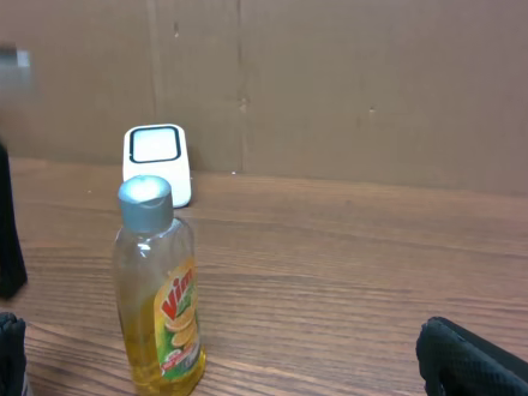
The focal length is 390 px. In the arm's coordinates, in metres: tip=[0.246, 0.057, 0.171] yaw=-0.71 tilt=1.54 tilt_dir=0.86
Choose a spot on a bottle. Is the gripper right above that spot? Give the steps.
Bottle: pixel (155, 267)
Where the gripper would land: below the picture
Error right in the picture ~ -0.048 m
Error up in the picture ~ 0.119 m
Picture right, in the arm's axes = (cos(yaw), sin(yaw)) = (cos(-0.71), sin(-0.71)) = (0.758, -0.652)
Picture up, in the arm's axes = (-sin(yaw), cos(yaw)) = (0.652, 0.758)
Move = error right * picture right + error up * picture up = -0.048 * (0.758, -0.652) + 0.119 * (0.652, 0.758) = (0.041, 0.121) m
New position = tip + move = (0.246, 0.057) + (0.041, 0.121) = (0.287, 0.178) m
Distance to move = sqrt(0.041**2 + 0.121**2) = 0.128 m
Lined up (within 0.02 m)? 0.128 >= 0.02, so no
